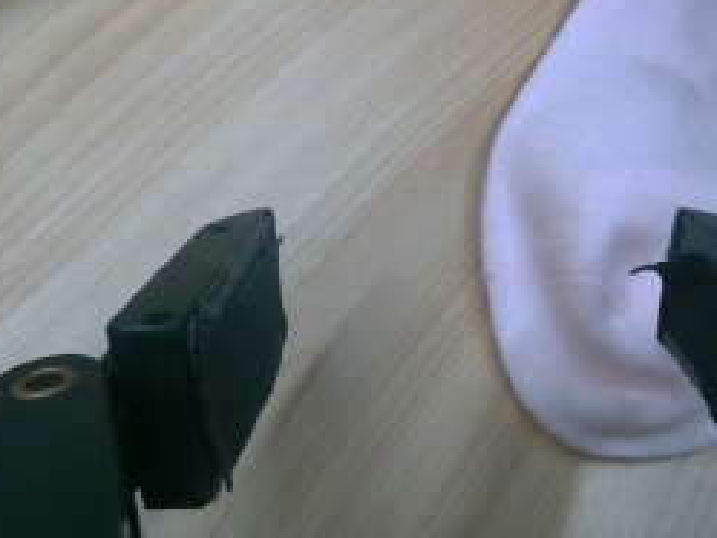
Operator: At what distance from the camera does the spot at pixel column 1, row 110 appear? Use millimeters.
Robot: Close to 143 mm.
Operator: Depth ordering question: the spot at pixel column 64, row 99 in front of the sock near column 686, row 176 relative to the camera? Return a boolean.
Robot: False
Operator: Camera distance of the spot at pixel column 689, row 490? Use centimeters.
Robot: 11 cm from the camera.
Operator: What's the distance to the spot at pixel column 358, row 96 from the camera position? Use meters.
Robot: 0.15 m from the camera.
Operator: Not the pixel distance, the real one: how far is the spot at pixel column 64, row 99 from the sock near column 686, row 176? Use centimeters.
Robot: Around 14 cm.
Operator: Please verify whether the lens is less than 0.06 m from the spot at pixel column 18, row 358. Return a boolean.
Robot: False
